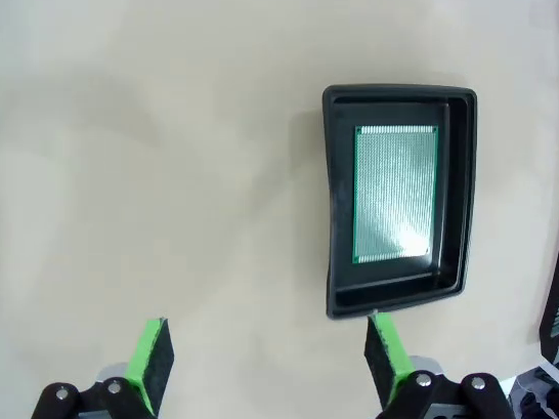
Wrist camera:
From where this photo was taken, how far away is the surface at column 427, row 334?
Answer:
It's roughly 36.8 centimetres from the lens.
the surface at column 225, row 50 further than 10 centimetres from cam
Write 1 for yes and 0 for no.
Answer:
1
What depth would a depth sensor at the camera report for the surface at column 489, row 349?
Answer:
The camera is 39.7 centimetres from the surface at column 489, row 349.
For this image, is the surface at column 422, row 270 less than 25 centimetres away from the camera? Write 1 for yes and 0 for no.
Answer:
0
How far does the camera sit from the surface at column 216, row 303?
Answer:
The surface at column 216, row 303 sits about 32.0 centimetres away.
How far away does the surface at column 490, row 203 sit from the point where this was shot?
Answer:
Roughly 33.6 centimetres from the viewpoint.
